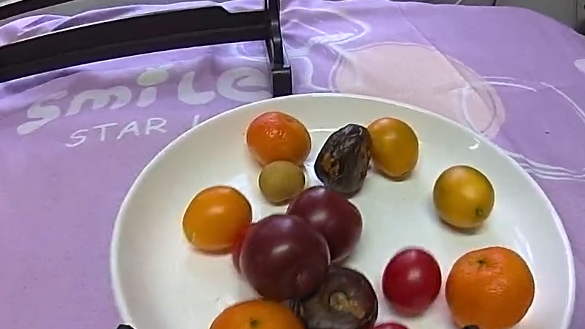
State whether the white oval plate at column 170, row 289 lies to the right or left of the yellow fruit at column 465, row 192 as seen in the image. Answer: Left
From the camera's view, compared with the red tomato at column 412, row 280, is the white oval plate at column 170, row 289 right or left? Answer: Left
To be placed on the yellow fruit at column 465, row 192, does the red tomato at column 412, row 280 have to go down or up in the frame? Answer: Up
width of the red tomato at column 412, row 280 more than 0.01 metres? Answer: Yes
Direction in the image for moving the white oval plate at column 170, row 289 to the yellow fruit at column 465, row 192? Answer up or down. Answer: Up
